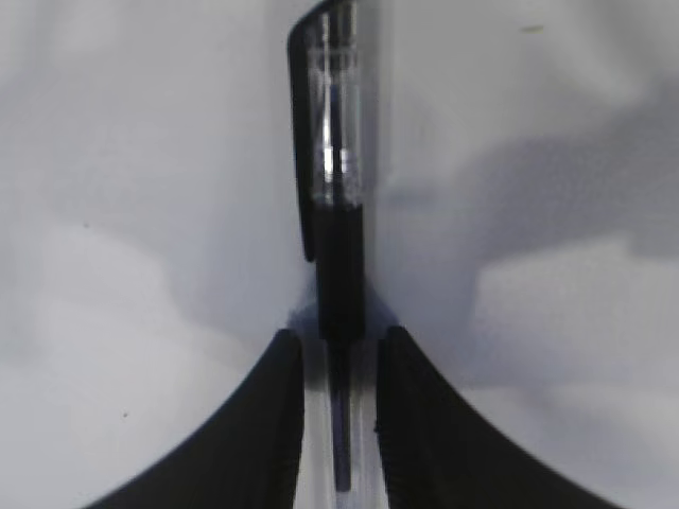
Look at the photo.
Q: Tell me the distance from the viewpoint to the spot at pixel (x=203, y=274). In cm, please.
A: The spot at pixel (x=203, y=274) sits about 11.7 cm away.
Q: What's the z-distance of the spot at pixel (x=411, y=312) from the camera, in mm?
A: 117 mm.
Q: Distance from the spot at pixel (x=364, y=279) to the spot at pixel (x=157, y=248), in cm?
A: Roughly 4.6 cm in a straight line.
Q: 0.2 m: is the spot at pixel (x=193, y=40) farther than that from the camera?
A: no
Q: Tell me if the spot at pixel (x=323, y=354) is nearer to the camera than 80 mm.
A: no
